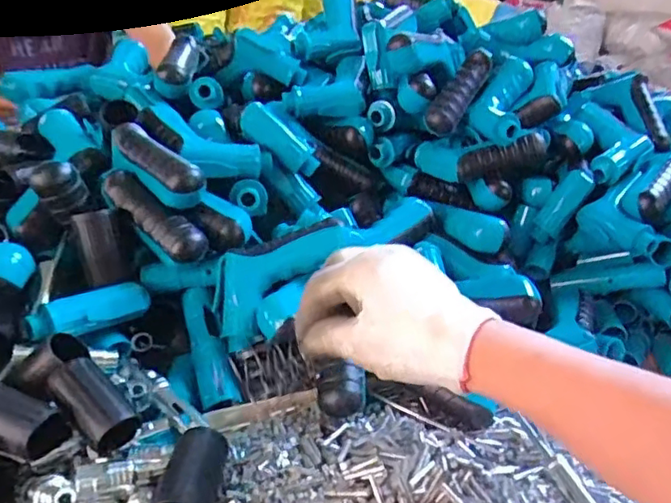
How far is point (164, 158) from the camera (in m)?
0.511
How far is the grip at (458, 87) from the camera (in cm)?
65.4
